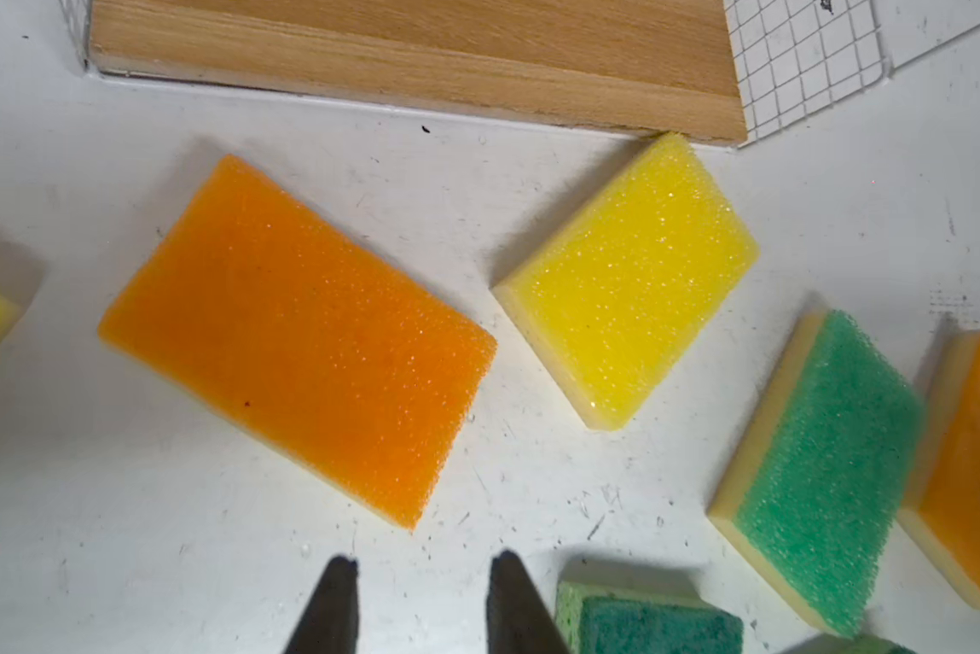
Turning the picture a quarter turn counterclockwise, is the orange sponge at pixel (x=263, y=310) then above or below the yellow sponge at pixel (x=621, y=289)? Answer in JSON.
Answer: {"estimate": "below"}
To line the lighter green sponge at pixel (x=808, y=494) up horizontally with the yellow sponge at pixel (x=621, y=289) in the image, which way should it slide, right or left? Answer in JSON.
Answer: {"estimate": "left"}
If something were placed exactly halfway between the orange sponge at pixel (x=263, y=310) and the lighter green sponge at pixel (x=808, y=494), would it appear to the left of the orange sponge at pixel (x=263, y=310)? Answer in JSON.
Answer: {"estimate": "no"}
Would cropping away the left half of the photo leave the dark green sponge at pixel (x=655, y=648) in it? Answer in JSON.
Answer: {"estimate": "yes"}
